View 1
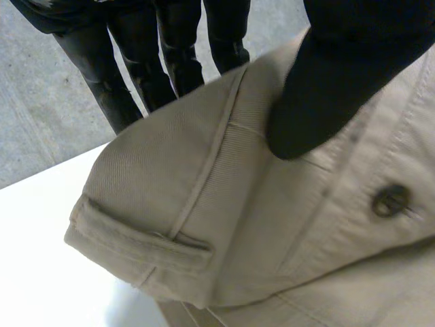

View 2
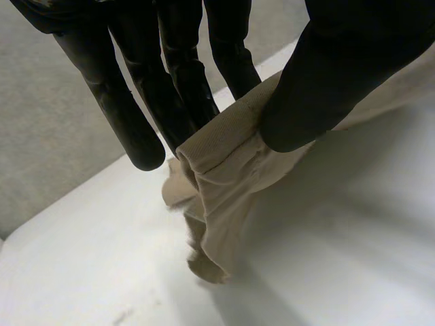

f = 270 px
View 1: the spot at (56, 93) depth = 54.3 centimeters
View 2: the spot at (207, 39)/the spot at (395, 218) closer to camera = the spot at (395, 218)
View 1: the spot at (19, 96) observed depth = 50.6 centimeters
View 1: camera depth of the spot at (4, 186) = 51.4 centimeters
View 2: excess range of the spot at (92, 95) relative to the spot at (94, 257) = 29.2 centimeters
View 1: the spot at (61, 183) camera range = 47.4 centimeters
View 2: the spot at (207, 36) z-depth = 87.1 centimeters
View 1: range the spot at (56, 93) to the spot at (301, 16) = 85.8 centimeters
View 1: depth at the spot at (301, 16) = 96.3 centimeters
